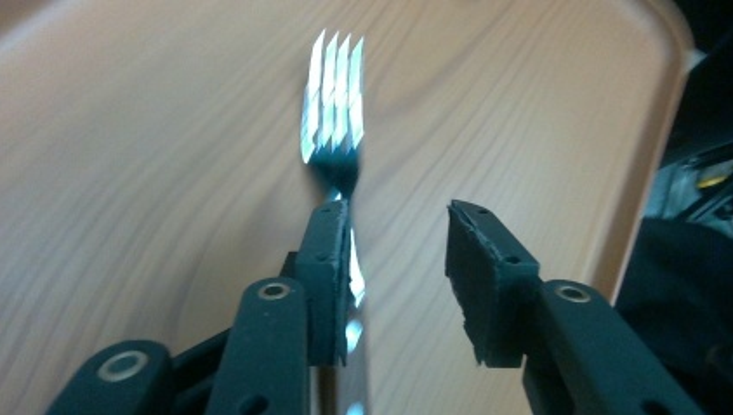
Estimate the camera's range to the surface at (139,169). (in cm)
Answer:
13.4
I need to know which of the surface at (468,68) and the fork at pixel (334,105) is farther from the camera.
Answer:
surface at (468,68)
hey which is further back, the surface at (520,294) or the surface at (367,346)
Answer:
surface at (367,346)
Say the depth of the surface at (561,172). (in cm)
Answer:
20.2
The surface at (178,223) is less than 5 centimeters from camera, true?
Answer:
No
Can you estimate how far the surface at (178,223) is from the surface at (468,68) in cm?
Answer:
15.7
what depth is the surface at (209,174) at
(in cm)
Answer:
14.1
